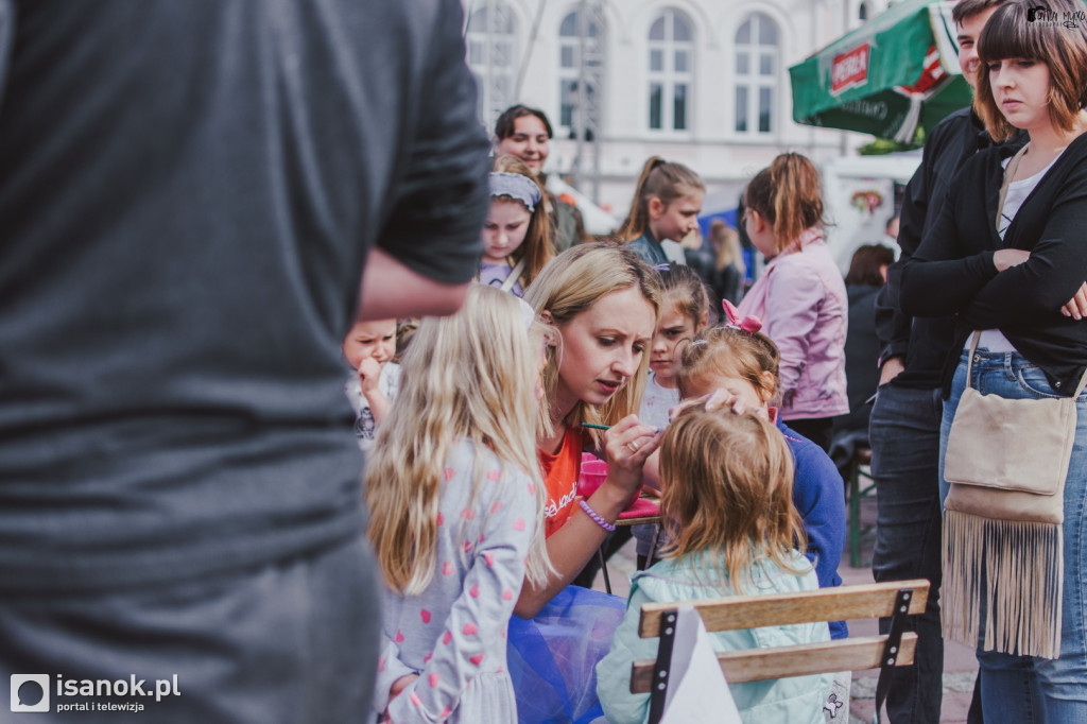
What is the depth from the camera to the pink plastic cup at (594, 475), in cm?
268.6
